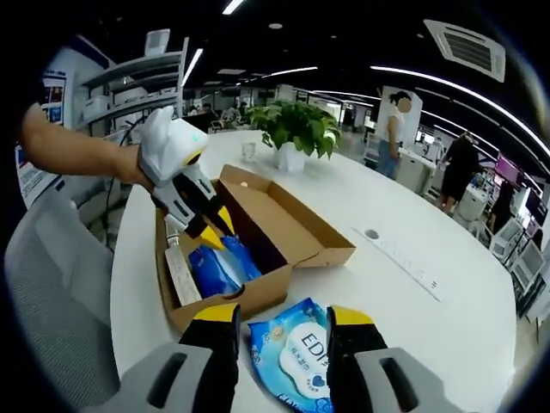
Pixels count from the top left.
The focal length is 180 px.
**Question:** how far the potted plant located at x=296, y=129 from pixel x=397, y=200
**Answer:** approx. 0.492 m

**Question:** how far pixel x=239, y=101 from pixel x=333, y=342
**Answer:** approx. 6.888 m

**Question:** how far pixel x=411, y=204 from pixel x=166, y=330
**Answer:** approx. 0.886 m

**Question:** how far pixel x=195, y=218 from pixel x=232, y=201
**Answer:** approx. 0.127 m

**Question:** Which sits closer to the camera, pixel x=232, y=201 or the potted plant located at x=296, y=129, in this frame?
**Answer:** pixel x=232, y=201

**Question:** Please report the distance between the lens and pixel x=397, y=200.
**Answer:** approx. 0.643 m

